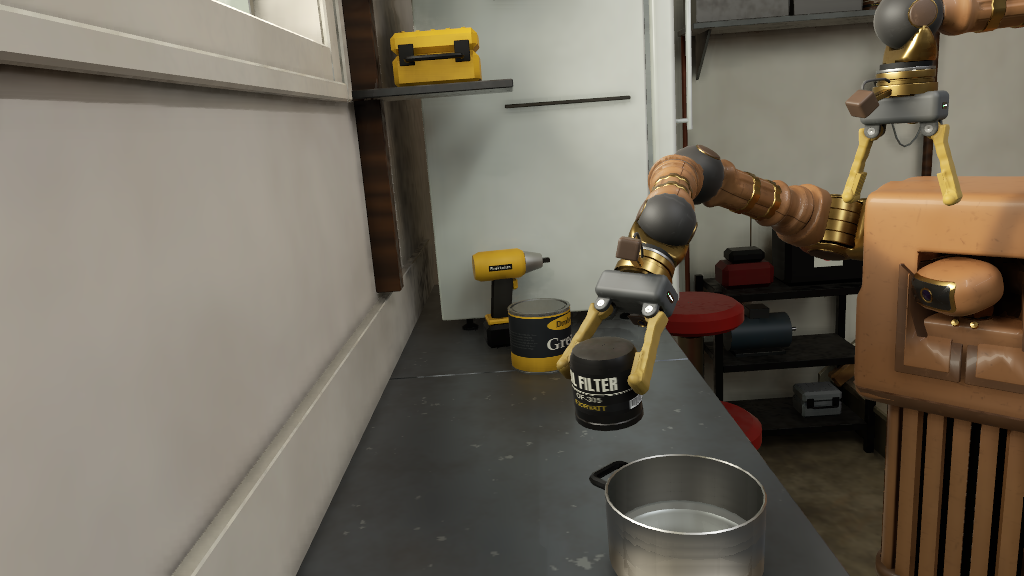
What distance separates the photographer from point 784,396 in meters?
3.17

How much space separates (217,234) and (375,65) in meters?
0.72

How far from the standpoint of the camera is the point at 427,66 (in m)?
1.32

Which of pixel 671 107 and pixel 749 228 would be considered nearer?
pixel 671 107

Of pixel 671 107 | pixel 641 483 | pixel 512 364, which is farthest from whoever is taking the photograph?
pixel 671 107

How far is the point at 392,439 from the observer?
112.2cm

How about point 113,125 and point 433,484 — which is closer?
point 113,125

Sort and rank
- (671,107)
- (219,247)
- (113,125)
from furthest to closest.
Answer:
(671,107), (219,247), (113,125)

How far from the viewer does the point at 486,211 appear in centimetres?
159.2

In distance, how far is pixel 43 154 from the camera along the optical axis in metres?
0.45

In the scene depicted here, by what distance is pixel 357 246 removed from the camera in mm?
1286

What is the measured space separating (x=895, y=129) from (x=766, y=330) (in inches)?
38.92

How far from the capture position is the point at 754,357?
111.98 inches

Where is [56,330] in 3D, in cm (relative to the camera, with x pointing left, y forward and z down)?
(28.5, 44.7, 2.7)

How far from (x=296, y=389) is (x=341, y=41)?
61.6 cm

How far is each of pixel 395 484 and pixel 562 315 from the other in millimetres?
499

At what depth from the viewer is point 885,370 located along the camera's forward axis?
3.847ft

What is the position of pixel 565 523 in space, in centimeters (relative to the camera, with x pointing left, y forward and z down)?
(-6.4, 85.5, 28.2)

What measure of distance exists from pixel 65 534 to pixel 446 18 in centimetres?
128.6

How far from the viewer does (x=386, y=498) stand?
94.4cm

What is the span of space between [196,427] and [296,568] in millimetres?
257

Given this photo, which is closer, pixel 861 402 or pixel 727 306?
pixel 727 306

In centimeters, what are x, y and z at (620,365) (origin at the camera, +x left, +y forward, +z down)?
(-11.6, 76.2, 8.3)
